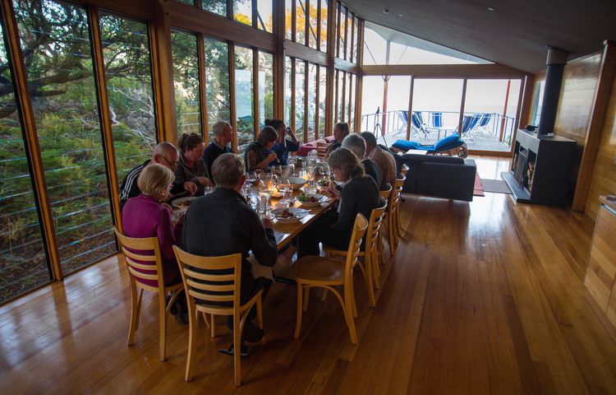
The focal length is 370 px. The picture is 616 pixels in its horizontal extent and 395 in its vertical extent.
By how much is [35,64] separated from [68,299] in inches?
73.8

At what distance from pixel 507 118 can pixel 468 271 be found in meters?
10.0

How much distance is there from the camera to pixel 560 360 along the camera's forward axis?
93.7 inches

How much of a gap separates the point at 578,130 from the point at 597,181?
1111 mm

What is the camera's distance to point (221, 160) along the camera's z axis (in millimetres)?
2041

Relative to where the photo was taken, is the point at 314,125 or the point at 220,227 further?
the point at 314,125

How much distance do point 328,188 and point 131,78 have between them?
2.32 m

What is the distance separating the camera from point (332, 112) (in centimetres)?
986

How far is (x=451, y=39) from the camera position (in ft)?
30.3

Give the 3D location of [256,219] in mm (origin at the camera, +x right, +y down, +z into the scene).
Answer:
(-282, 120, 2029)

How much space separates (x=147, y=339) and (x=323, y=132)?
7.92m

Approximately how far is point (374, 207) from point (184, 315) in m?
1.63

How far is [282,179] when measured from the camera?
3.66 meters

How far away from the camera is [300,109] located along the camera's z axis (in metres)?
8.08

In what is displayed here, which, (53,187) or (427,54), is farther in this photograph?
(427,54)

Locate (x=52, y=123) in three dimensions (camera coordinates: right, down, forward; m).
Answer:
(-2.13, -0.61, 3.08)

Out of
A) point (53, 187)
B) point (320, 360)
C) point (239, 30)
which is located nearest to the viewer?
point (320, 360)

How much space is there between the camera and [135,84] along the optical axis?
3818 millimetres

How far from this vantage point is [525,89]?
1045cm

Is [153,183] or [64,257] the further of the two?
[64,257]

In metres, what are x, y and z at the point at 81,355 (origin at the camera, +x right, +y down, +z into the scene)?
(-1.42, 0.99, 2.32)

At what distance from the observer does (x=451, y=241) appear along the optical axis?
14.3 feet

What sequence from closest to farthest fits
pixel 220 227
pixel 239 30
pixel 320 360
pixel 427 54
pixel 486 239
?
pixel 220 227 < pixel 320 360 < pixel 486 239 < pixel 239 30 < pixel 427 54
